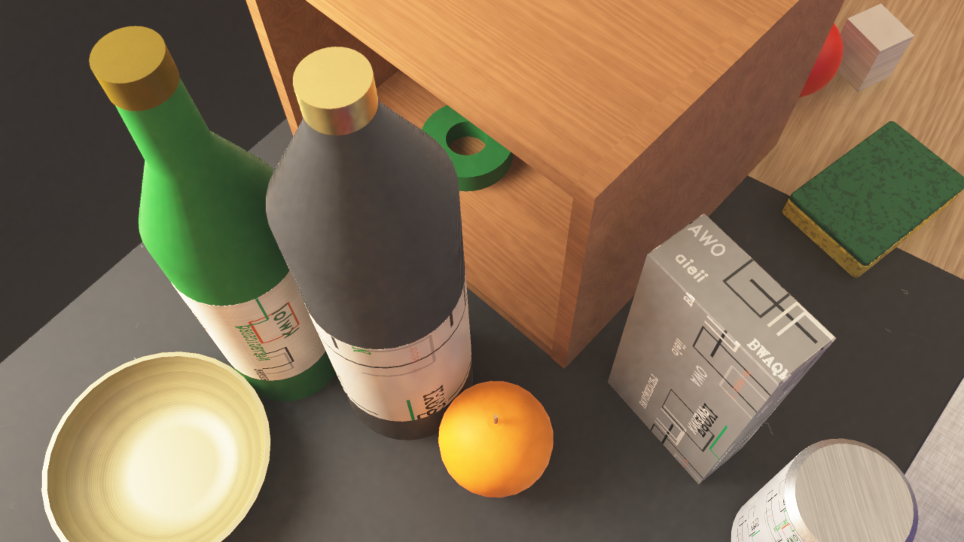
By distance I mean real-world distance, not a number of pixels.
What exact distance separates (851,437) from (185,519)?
0.438 meters

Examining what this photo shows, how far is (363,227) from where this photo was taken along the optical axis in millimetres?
354

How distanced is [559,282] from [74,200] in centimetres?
52.9

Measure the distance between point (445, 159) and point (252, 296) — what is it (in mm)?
140

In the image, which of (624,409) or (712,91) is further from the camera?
(624,409)

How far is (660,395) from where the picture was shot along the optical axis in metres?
0.522

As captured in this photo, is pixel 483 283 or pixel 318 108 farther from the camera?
pixel 483 283

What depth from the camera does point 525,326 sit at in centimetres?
59.7

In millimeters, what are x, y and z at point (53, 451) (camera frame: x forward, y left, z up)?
(540, 271, -114)

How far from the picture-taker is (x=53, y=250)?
87.2 centimetres

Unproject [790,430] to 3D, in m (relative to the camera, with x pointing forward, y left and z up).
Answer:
(0.571, -0.206, -0.107)

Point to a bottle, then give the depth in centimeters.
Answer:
(211, 222), 40.7 centimeters

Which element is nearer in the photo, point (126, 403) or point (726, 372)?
point (726, 372)

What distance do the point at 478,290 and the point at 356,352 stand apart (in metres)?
0.183

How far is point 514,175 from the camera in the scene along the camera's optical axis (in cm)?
65.7

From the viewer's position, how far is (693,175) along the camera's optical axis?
52.8cm

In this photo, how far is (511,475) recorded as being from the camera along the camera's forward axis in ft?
1.664

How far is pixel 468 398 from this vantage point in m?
0.524
